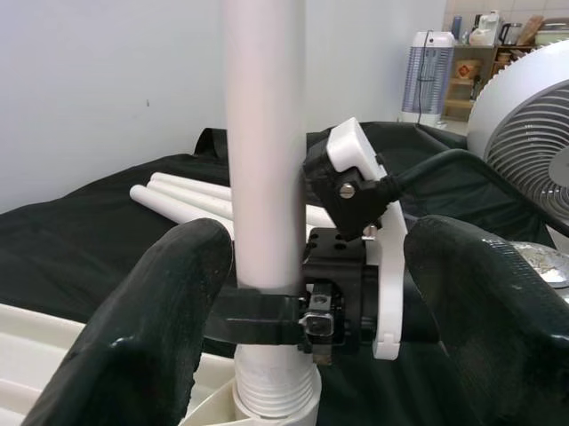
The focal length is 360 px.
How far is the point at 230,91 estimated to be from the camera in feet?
0.58

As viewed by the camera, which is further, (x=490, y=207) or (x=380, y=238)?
(x=490, y=207)

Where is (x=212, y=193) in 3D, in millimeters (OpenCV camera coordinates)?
(-114, -27, 521)

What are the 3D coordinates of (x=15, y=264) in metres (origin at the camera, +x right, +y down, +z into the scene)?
(-0.309, 0.059, 0.397)

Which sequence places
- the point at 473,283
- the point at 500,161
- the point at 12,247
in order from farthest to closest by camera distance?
the point at 500,161
the point at 12,247
the point at 473,283

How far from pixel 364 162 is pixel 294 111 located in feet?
0.14

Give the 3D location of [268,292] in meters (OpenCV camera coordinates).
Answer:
(-0.012, 0.046, 0.206)

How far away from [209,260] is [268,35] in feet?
0.39

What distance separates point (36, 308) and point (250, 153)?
291mm

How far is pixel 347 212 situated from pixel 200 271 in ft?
0.38

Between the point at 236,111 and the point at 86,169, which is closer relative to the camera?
the point at 236,111

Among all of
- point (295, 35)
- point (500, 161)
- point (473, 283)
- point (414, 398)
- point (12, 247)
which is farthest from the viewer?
point (500, 161)

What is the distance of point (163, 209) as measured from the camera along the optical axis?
500mm

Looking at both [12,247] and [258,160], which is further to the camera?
[12,247]

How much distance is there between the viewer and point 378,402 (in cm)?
23.6

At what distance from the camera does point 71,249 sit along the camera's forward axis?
16.61 inches

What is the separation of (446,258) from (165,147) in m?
0.74

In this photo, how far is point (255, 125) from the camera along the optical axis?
17.4 cm

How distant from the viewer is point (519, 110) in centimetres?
53.3

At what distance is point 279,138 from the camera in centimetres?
17.6

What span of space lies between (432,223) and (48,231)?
51.5 centimetres

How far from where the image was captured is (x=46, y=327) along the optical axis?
29.0 centimetres

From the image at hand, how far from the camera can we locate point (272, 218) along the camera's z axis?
0.19 m
